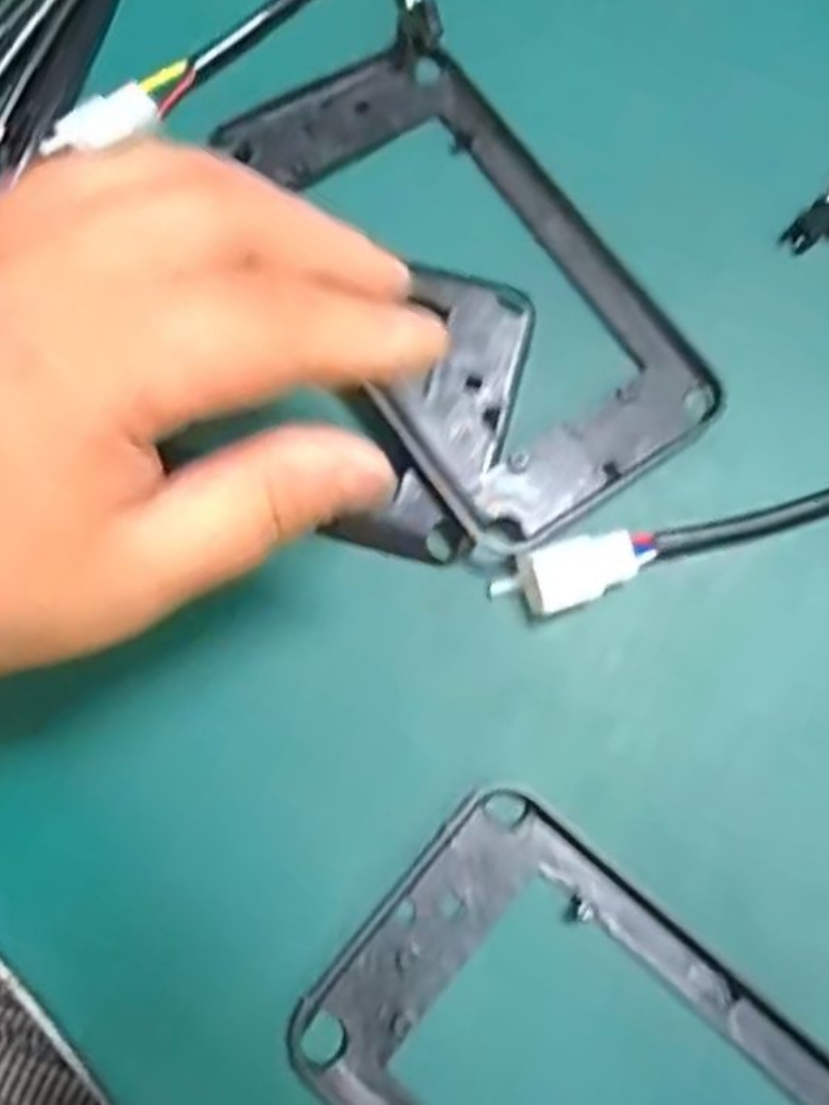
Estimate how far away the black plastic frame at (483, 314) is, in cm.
30.3
